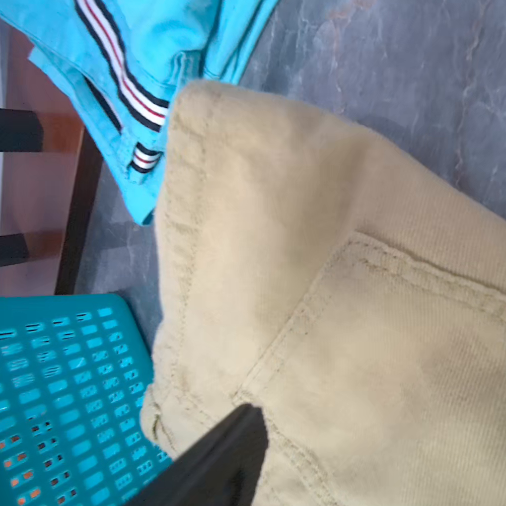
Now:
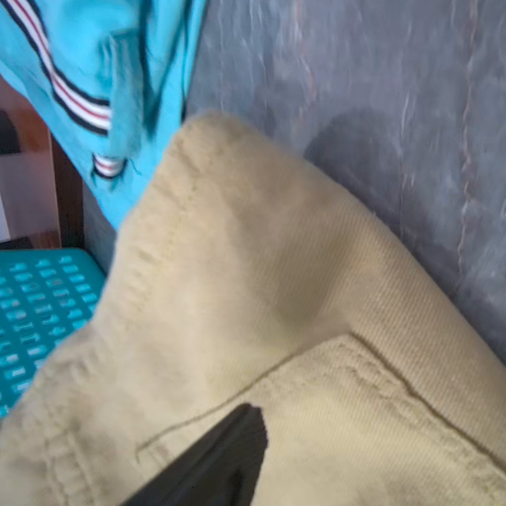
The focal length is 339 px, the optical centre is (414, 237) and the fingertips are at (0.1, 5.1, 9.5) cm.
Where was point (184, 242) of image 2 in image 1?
[211, 201]
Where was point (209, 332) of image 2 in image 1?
[246, 270]
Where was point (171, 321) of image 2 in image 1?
[217, 283]
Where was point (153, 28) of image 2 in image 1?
[213, 50]
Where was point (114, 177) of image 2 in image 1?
[148, 170]
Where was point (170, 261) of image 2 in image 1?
[203, 224]
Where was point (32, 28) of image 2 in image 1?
[108, 42]
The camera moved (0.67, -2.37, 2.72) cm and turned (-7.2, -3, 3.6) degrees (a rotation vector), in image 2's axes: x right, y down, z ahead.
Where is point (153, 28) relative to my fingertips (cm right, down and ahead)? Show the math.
In image 1: (213, 50)
Lens distortion: small
Corrected for the turn = (213, 50) rotated by (7.2, 3, -3.6) degrees = (209, 11)
Shift in x = 209 - 153 = 56 px
Pixels from centre = 209 - 414 = -205 px
Depth = (focal length * move right - pixels from centre * move ahead) / shift = (339 * 0.67 - (-205) * 2.72) / 56 = (227.13 - (-557.6)) / 56 = 784.73 / 56 = 14.0 cm
Right of the camera ~ -10.8 cm
Down from the camera ~ -8.0 cm
Offset = (right, down, depth) - fingertips = (-10.8, -8.0, 14.0) - (0.1, 5.1, 9.5) = (-10.9, -13.1, 4.5) cm
If I closed now, would that point be between the fingertips? no
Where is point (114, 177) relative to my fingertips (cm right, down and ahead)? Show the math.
In image 1: (148, 170)
Lens distortion: small
Corrected for the turn = (148, 170) rotated by (7.2, 3, -3.6) degrees = (163, 144)
Shift in x = 163 - 114 = 49 px
Pixels from centre = 163 - 414 = -251 px
Depth = (focal length * move right - pixels from centre * move ahead) / shift = (339 * 0.67 - (-251) * 2.72) / 49 = (227.13 - (-682.72)) / 49 = 909.85 / 49 = 18.6 cm
Right of the camera ~ -16.5 cm
Down from the camera ~ -3.0 cm
Offset = (right, down, depth) - fingertips = (-16.5, -3.0, 18.6) - (0.1, 5.1, 9.5) = (-16.6, -8.1, 9.1) cm
If I closed now, would that point be between the fingertips? no
